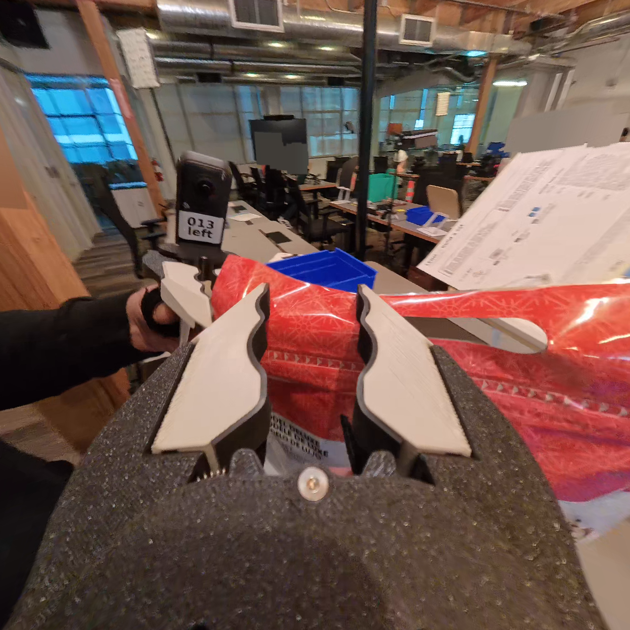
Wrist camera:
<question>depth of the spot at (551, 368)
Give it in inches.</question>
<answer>4.5 inches.</answer>
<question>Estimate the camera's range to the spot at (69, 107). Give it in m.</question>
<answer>4.627 metres.</answer>
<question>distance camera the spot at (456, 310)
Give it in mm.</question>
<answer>126 millimetres.</answer>
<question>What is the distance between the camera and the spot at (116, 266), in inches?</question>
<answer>146.7 inches.</answer>
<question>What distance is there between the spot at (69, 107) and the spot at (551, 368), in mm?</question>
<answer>7287 millimetres.</answer>
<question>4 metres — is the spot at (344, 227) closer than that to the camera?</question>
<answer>Yes.</answer>
